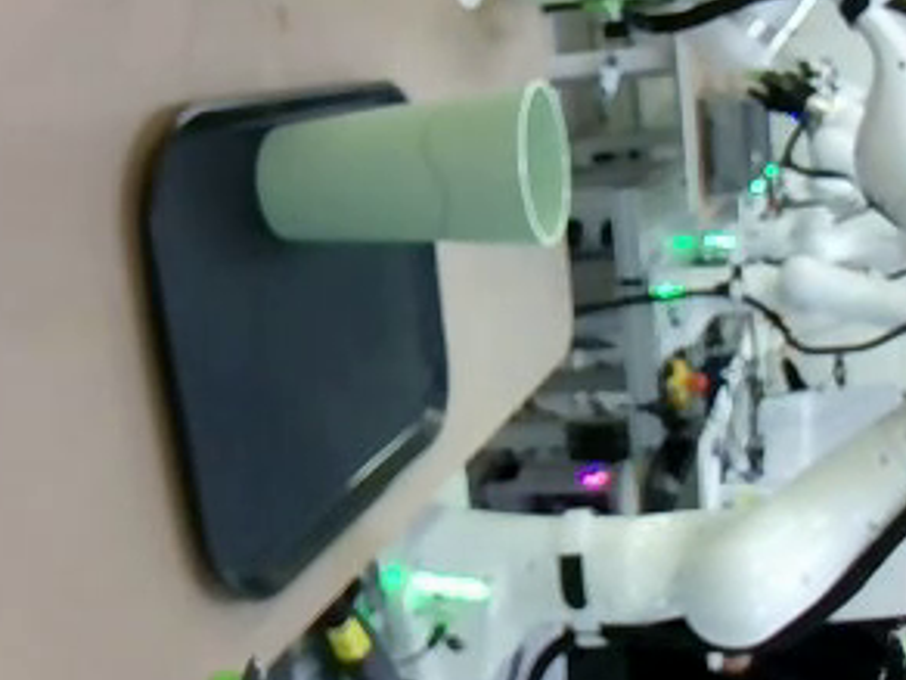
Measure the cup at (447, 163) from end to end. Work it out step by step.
True size ≈ 17.5 cm
Edge pixels: (259, 163), (569, 163)
Size in the image = 569 − 259 = 310 px
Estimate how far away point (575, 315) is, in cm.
250.1
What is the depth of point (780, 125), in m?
2.60
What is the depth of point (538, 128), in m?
0.63
